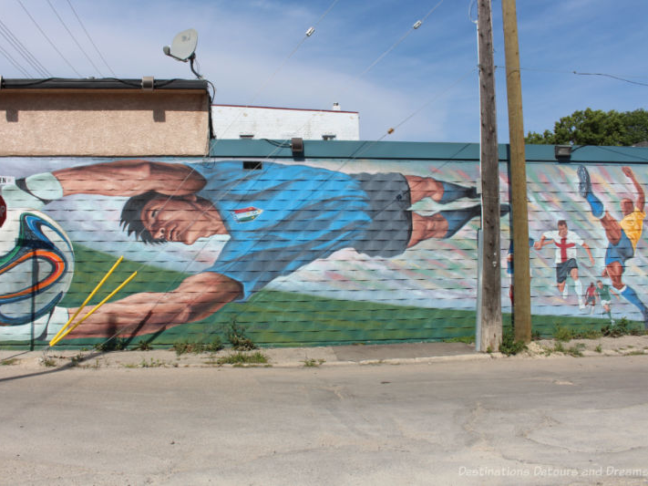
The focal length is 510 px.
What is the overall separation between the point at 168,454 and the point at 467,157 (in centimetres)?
862

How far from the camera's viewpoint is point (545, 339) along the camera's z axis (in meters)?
11.2

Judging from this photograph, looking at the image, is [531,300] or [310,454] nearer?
[310,454]

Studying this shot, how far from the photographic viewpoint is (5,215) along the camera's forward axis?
29.7ft

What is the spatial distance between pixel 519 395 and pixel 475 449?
2.35m

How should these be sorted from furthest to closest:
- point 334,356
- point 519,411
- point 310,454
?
point 334,356
point 519,411
point 310,454

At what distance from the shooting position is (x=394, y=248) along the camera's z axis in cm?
1080

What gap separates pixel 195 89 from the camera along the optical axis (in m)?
10.1

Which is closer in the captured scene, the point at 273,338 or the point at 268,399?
the point at 268,399

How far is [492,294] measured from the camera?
999 cm

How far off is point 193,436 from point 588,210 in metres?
9.98

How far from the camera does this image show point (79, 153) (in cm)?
1012

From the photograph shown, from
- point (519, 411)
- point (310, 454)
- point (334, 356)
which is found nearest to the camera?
point (310, 454)

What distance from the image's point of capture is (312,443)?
5331 millimetres

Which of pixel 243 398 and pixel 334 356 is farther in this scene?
pixel 334 356

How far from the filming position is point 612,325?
1160 centimetres

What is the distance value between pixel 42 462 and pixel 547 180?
35.2ft

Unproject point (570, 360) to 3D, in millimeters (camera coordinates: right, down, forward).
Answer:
(4618, 2200, 9693)

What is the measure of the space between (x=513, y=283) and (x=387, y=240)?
285cm

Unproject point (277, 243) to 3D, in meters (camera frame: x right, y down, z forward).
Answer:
(-0.95, 0.02, 10.43)

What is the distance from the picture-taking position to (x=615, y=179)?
38.8 ft

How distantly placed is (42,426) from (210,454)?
2.22 meters

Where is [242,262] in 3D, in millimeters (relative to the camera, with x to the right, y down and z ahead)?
(-1644, 388, 10323)
